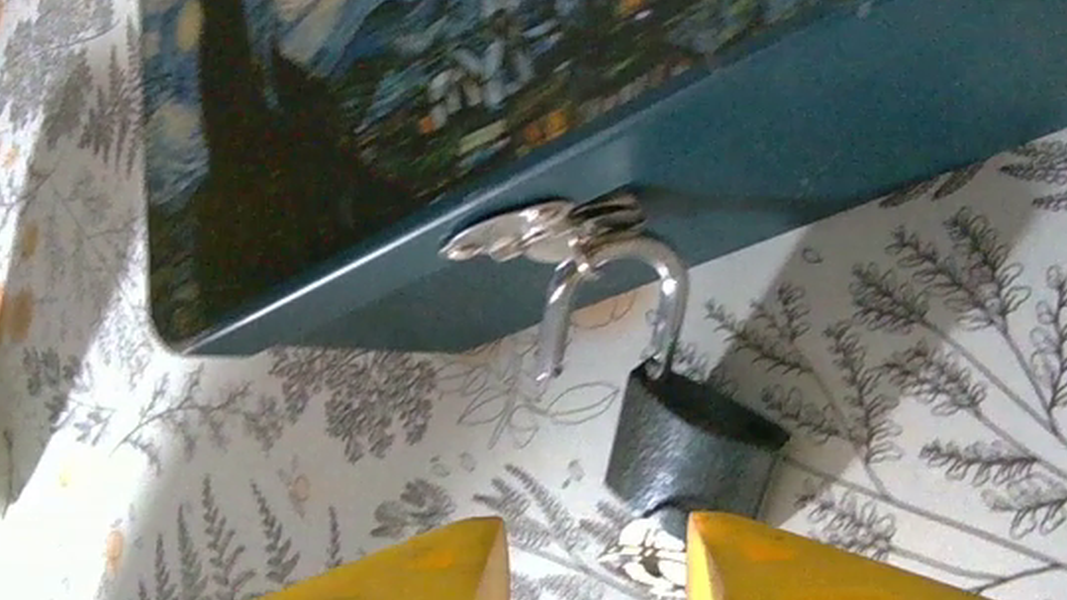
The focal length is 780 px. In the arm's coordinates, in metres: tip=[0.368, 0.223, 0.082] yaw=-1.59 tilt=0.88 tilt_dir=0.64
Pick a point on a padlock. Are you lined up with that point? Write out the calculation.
Padlock: at (689, 452)
Going straight down, the gripper lands at: (807, 505)
Offset right in the image ≈ -0.014 m
Offset up in the image ≈ 0.010 m
Image right, in the arm's axes = (cos(yaw), sin(yaw)) = (cos(-1.59), sin(-1.59)) = (-0.019, -1.000)
Image up, in the arm's axes = (-sin(yaw), cos(yaw)) = (1.000, -0.019)
Move = offset right × image right + offset up × image up = -0.014 × (-0.019, -1.000) + 0.010 × (1.000, -0.019) = (0.010, 0.014) m
Goal = tip + move = (0.368, 0.223) + (0.010, 0.014) = (0.378, 0.237) m
Distance to move = √(0.010² + 0.014²) = 0.017 m
Lined up (within 0.02 m)? 0.017 < 0.02, so yes
